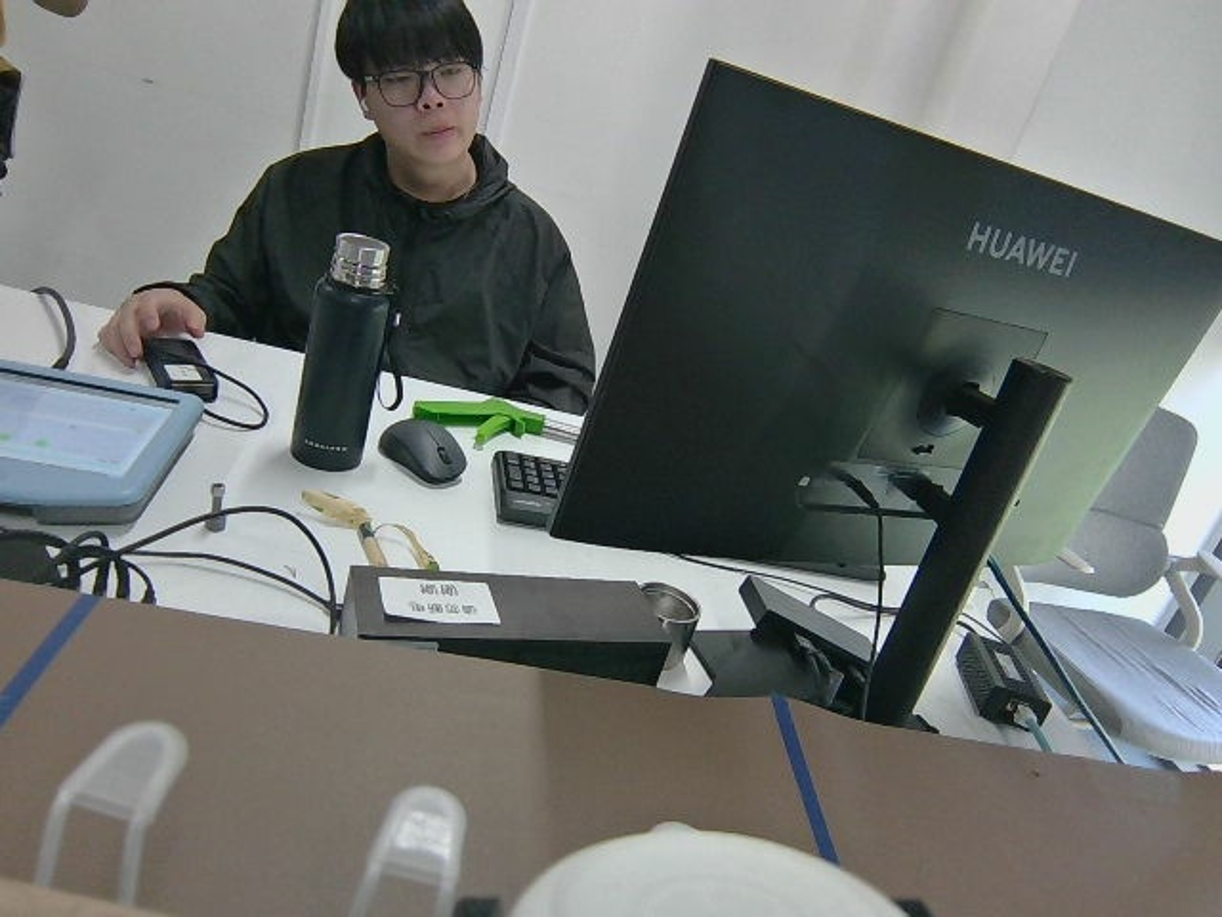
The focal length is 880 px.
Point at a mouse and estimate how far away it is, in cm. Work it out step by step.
Pixel: (417, 444)
Edge pixels: (390, 424), (461, 473)
Span in the image = √((461 - 390)² + (473 - 424)²) = 86 px
Physical span ≈ 9.4 cm
Distance = focal length · physical span / span in the image = 880 · 9.4 / 86 = 96.2 cm
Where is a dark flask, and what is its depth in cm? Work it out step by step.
Pixel: (346, 342)
Edge pixels: (325, 469), (361, 235)
Span in the image = √((361 - 325)² + (469 - 235)²) = 237 px
Physical span ≈ 23.1 cm
Distance = focal length · physical span / span in the image = 880 · 23.1 / 237 = 85.8 cm
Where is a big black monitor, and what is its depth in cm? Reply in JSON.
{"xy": [846, 266], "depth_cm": 55.7}
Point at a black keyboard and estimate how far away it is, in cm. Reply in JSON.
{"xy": [527, 482], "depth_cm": 93.5}
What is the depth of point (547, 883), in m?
0.224
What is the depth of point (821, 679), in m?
0.711
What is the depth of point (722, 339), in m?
0.556
